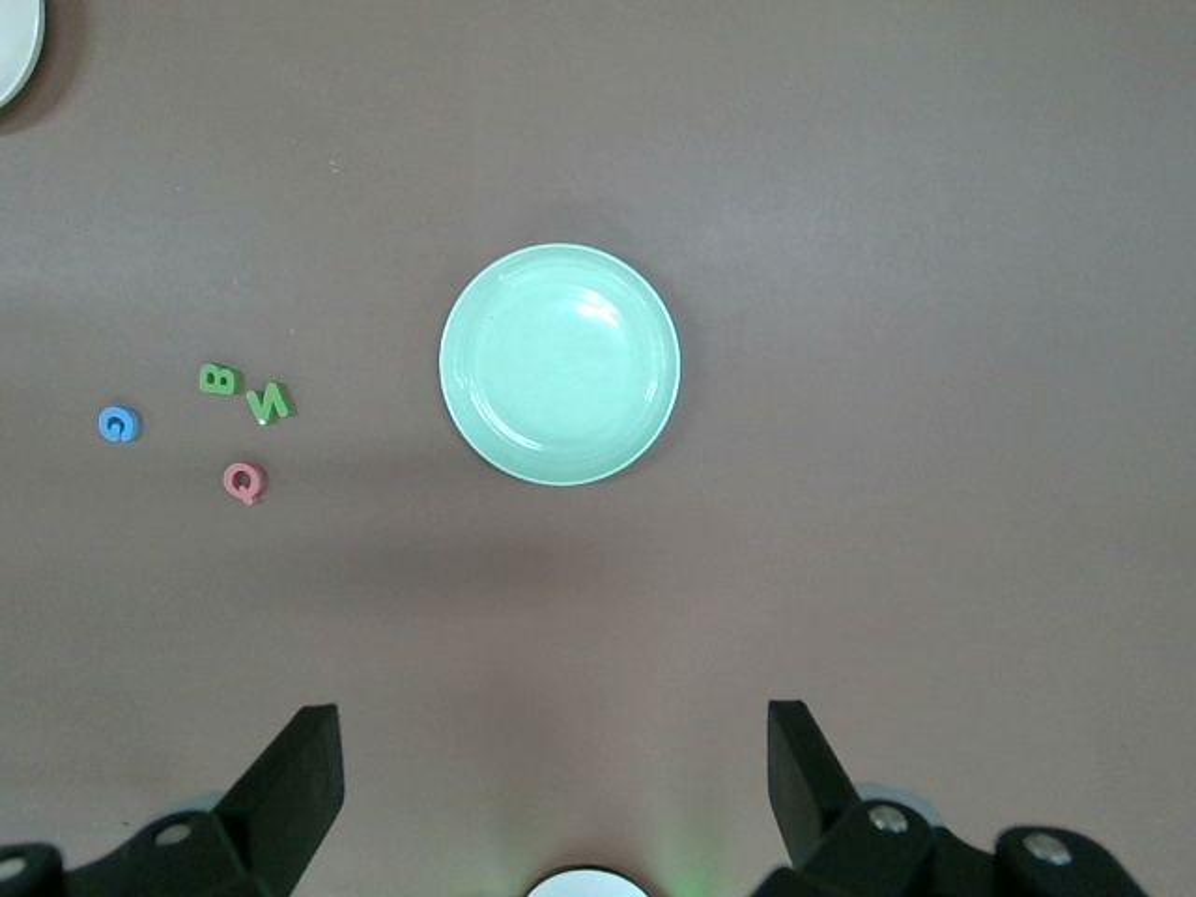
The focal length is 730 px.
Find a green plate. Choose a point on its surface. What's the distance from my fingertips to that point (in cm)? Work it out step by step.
Where the fingertips would meet: pixel (554, 714), depth: about 16.4 cm
Green plate: pixel (557, 344), depth: about 61.5 cm
Forward = object depth - fingertip depth = 61.5 - 16.4 = 45.1 cm
Right of the fingertips: about -2.7 cm
Down from the fingertips: about -15.0 cm
Straight-line distance = sqrt(forward^2 + right^2 + down^2) = sqrt(45.1^2 + (-2.7)^2 + (-15.0)^2) = 47.6 cm
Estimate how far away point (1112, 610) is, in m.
0.635
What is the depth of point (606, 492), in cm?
63.6
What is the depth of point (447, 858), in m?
0.699
